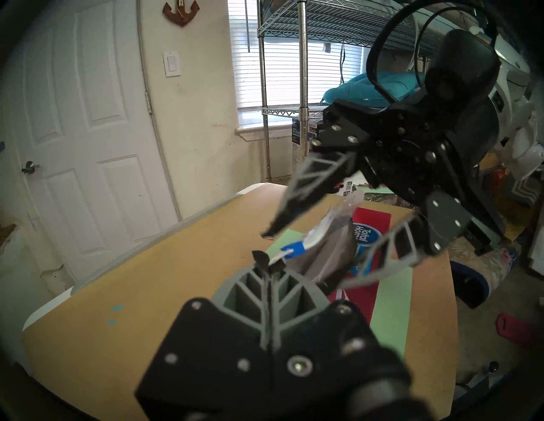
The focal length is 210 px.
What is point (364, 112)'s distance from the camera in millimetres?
160

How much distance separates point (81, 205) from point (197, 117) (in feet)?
2.652

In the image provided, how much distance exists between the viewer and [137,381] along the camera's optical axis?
0.158 m

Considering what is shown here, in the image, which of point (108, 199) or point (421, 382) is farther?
point (108, 199)

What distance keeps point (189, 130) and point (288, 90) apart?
60.0 cm

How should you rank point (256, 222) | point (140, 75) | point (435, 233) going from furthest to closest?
point (140, 75) > point (256, 222) > point (435, 233)

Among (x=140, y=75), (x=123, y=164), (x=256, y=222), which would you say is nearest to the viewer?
(x=256, y=222)

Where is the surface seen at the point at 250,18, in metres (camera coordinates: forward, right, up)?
(0.889, -0.101, 0.951)

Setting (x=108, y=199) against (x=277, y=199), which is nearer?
(x=277, y=199)

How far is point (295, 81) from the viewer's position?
1.125 meters

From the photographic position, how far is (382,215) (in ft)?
1.392

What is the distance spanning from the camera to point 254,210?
18.46 inches

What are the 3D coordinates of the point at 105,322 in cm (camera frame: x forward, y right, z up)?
(21.3, -20.3, -13.8)

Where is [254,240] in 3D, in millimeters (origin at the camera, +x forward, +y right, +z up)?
(367, -29, -56)

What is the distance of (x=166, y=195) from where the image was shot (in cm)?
112.7

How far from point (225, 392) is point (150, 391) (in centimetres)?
2.0

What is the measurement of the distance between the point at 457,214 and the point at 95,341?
0.367 metres

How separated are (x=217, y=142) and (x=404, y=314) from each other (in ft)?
3.494

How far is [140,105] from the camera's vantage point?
0.899 m

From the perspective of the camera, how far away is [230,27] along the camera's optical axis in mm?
883

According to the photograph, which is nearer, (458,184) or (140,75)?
(458,184)

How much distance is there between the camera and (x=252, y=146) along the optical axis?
113.3cm

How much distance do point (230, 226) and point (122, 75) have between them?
0.986 m
